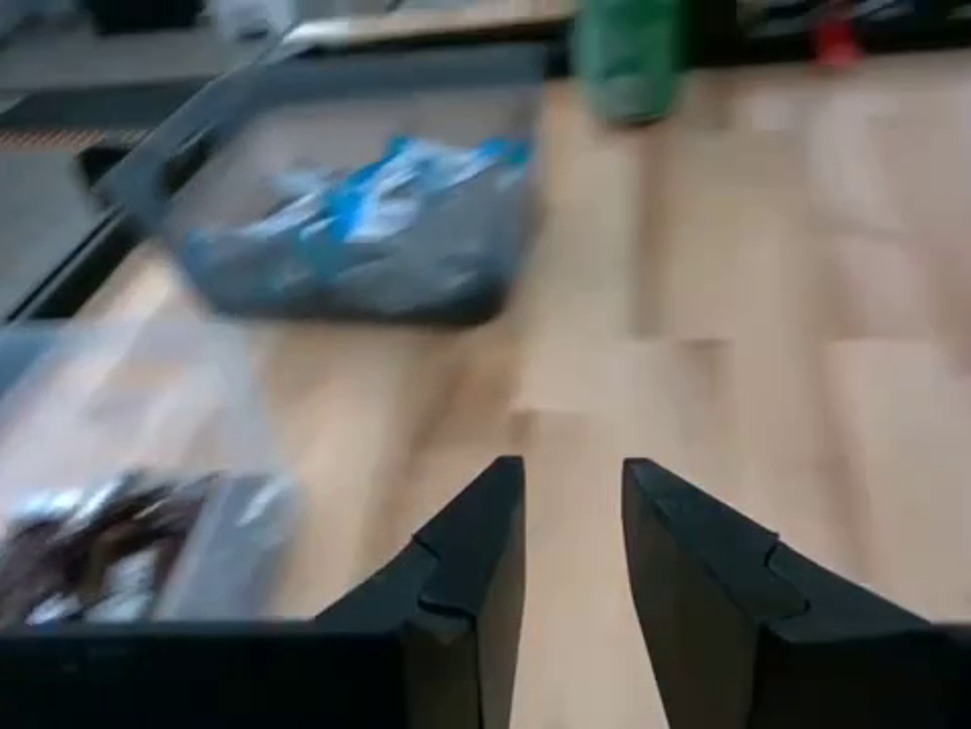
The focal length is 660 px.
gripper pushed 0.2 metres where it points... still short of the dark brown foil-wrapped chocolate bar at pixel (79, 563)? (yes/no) no
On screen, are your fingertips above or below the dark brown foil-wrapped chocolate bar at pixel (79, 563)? above
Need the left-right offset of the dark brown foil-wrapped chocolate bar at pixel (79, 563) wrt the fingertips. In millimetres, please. 166 millimetres left
